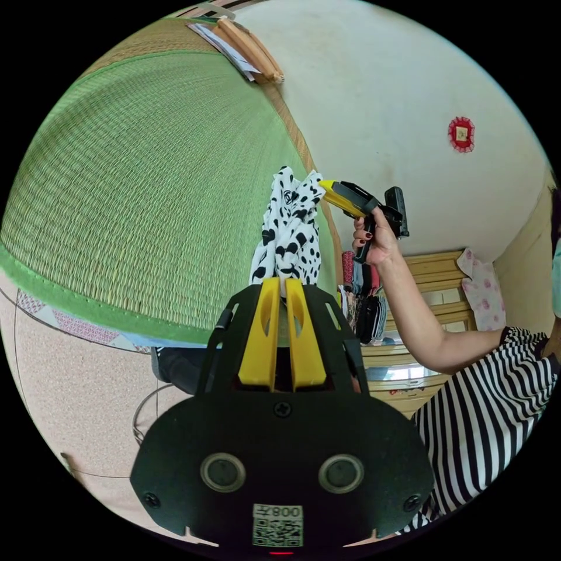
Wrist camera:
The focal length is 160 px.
[request] What depth does the camera see the surface at (249, 270) at, in cm? Leave out the unit.
[reply] 23.3
[request] depth of the surface at (238, 153)
Use cm. Leave out the unit.
[reply] 22.8
[request] Please tell me whether the surface at (371, 243) or the surface at (177, 270) is farther from the camera.
[reply] surface at (371, 243)
